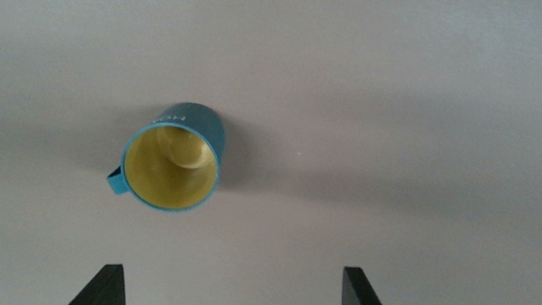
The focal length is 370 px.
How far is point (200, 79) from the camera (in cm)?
38.6
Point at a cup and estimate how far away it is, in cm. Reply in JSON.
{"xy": [170, 159], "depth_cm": 41.0}
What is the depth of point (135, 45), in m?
0.38
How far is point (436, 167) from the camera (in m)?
0.41
